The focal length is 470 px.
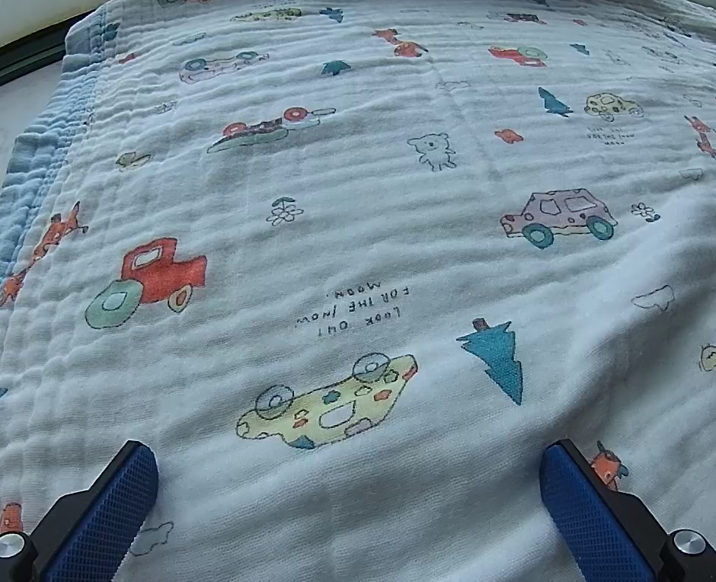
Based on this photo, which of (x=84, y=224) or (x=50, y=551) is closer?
(x=50, y=551)

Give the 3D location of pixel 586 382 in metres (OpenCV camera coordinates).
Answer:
(0.062, 0.024, 0.115)

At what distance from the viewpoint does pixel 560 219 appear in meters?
0.17

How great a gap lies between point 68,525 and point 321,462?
61 millimetres

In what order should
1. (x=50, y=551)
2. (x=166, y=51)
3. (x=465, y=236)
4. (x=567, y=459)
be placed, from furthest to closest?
(x=166, y=51), (x=465, y=236), (x=567, y=459), (x=50, y=551)

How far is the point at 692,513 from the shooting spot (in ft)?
0.32

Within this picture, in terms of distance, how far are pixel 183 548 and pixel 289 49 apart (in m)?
0.26

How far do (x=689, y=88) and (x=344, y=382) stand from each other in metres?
0.36

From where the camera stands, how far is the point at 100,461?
0.352 feet

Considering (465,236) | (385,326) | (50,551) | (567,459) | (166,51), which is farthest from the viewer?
(166,51)

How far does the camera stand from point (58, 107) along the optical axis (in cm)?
22.6

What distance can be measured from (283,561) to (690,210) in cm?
20.6

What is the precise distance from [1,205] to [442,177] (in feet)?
0.66

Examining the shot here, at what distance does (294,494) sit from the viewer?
0.338 ft

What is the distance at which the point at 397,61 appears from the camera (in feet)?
0.80

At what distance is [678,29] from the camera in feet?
1.32

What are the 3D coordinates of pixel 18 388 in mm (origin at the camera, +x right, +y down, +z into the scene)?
(-108, 30, 118)

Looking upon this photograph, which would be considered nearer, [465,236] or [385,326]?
[385,326]

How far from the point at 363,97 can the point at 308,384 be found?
0.15m

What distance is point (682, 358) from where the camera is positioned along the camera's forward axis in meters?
0.13

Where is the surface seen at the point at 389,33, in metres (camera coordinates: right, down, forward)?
(0.022, -0.171, 0.276)

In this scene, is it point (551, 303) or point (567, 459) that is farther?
point (551, 303)

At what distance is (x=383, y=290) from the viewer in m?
0.14
